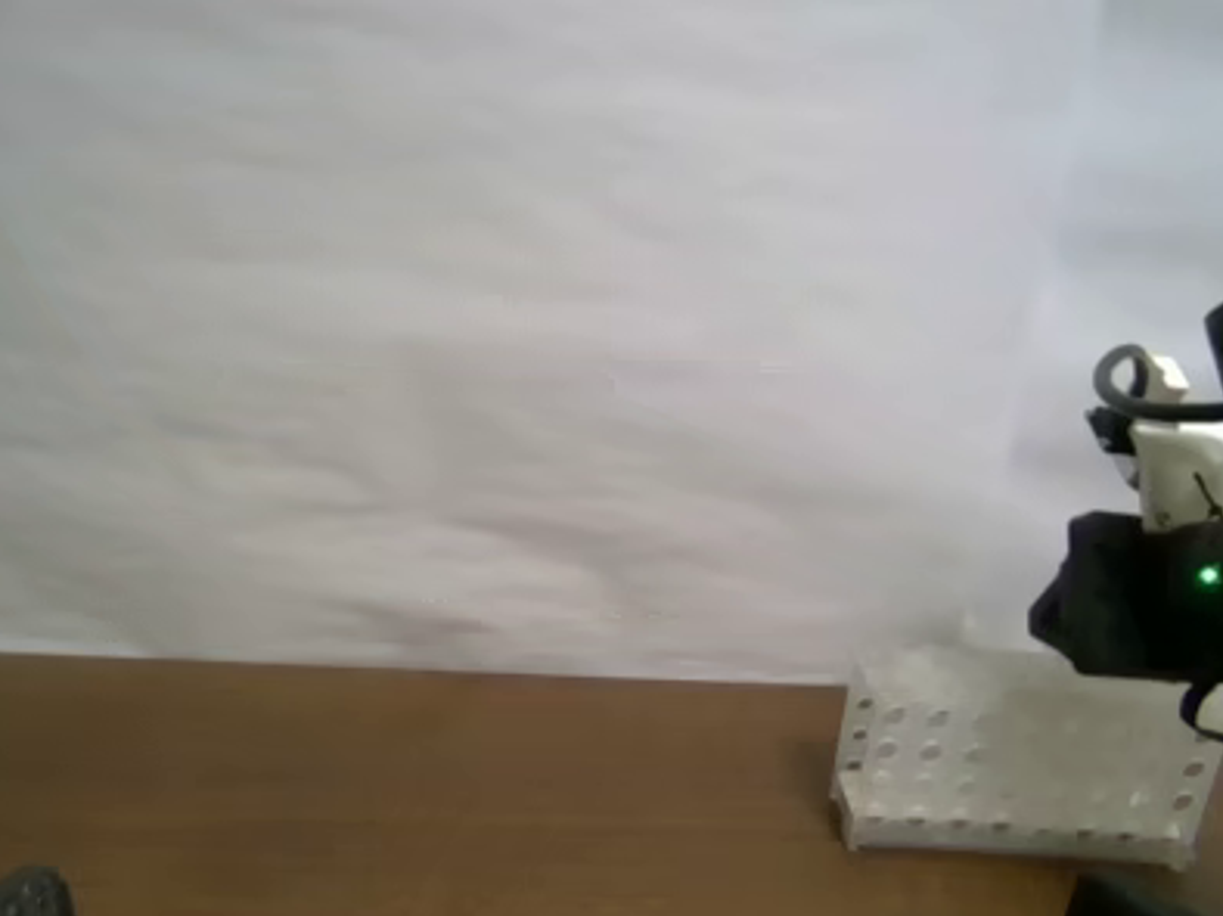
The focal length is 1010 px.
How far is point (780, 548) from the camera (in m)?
0.660
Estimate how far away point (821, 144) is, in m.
0.563
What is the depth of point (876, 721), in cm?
49.8
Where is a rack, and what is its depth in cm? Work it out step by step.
Location: (1022, 759)
Opposite edges: (835, 743), (1219, 768)
Span in the image = √((1219 − 835)² + (768 − 743)²) = 385 px
Real span ≈ 18.8 cm
Distance from the camera = focal length × real span / span in the image = 1010 × 18.8 / 385 = 49.3 cm
